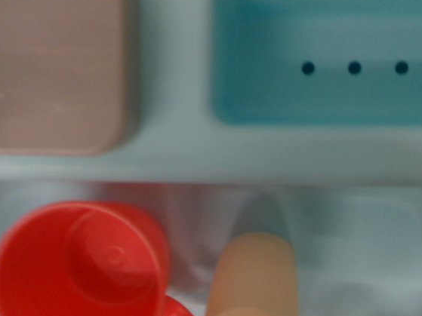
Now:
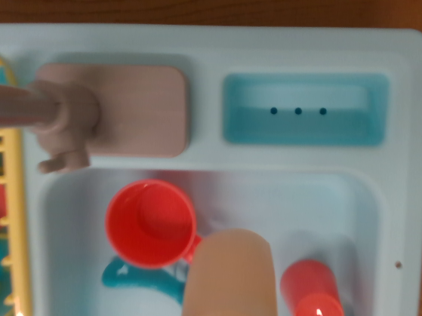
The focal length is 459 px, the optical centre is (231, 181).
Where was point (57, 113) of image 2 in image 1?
out of view
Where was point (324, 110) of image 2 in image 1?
[403, 65]
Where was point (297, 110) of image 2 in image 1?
[353, 66]
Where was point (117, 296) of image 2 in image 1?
out of view
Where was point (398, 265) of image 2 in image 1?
out of view
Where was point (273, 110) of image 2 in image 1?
[308, 67]
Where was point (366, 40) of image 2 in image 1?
out of view
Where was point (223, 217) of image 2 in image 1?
[216, 261]
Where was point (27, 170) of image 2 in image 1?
out of view
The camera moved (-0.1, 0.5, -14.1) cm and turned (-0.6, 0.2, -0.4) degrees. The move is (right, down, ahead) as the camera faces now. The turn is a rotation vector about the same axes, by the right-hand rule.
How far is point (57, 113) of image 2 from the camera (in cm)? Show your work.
In image 1: out of view, so can't triangulate
Depth by eye ≈ 21.0 cm
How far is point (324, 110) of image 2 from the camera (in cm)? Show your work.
In image 1: (403, 65)
Lens distortion: small
Without the rotation = (403, 65) rotated by (0.6, -0.2, 0.4) degrees = (402, 61)
Shift in x = 402 − 324 = 78 px
Pixels from centre = 402 − 231 = 171 px
Depth = (focal length × move right − pixels from centre × move ahead) / shift = (459 × (-0.1) − 171 × (-14.1)) / 78 = (-45.9 − (-2411.1)) / 78 = 2365.2 / 78 = 30.3 cm
